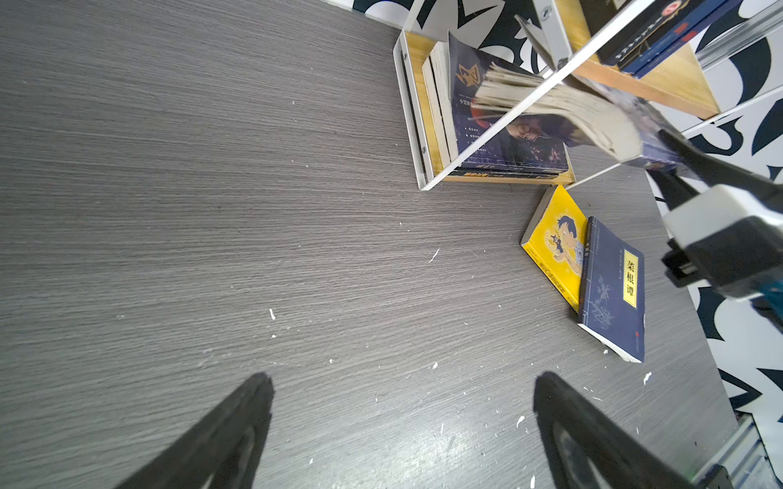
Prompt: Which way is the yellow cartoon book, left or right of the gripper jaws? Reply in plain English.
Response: Right, judging by the image.

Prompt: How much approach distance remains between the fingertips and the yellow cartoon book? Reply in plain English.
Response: Looks like 12.3 inches.

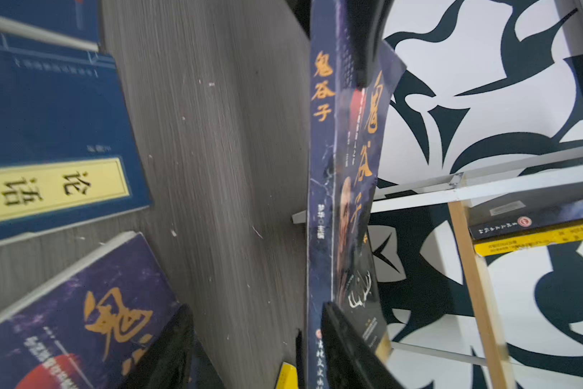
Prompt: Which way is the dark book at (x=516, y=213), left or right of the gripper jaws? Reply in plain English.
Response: Right, judging by the image.

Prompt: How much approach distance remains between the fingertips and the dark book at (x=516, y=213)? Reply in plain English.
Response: Looks like 4.6 inches.

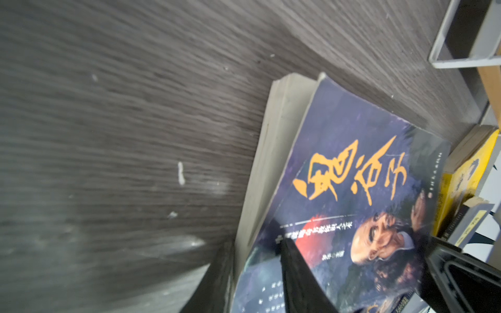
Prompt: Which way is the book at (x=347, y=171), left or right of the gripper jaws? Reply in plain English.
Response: Right, judging by the image.

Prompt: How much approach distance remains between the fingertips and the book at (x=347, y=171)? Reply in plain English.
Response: Looks like 0.9 inches.

